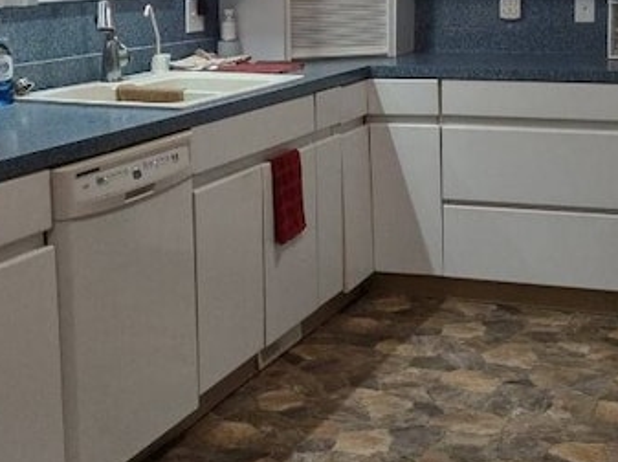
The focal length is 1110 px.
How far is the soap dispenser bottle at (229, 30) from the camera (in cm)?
427.7
